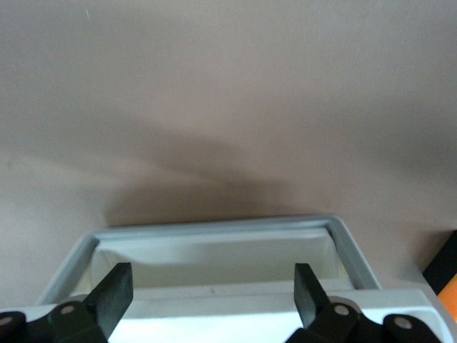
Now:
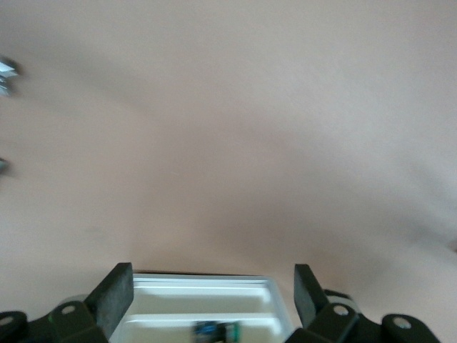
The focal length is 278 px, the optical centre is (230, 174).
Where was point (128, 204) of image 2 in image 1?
[41, 101]
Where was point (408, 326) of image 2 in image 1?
on the gripper
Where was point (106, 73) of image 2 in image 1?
out of view
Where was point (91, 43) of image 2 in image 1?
out of view
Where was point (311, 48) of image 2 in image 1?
out of view
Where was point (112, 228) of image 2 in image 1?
[39, 153]
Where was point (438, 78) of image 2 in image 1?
out of view
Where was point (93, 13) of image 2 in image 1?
out of view
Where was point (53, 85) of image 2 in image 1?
out of view
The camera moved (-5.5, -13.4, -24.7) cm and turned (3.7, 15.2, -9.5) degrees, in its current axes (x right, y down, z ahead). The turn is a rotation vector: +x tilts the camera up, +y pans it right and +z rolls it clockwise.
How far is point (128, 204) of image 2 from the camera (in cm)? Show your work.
In image 1: (41, 101)
Lens distortion: small
Corrected for the turn = (41, 101) rotated by (-3.7, -15.2, 9.5) degrees = (-69, 60)
Disparity in x = -69 − 128 = -197 px
Pixels from centre = -69 − 230 = -299 px
Depth = (focal length × move right − pixels from centre × move ahead) / disparity = (278 × (-5.5) − (-299) × (-24.7)) / (-197) = (-1529 − 7385.3) / (-197) = -8914.3 / (-197) = 45.3 cm
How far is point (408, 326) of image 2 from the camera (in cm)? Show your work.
In image 1: it moves with the camera, so can't triangulate
Depth ≈ 9.4 cm
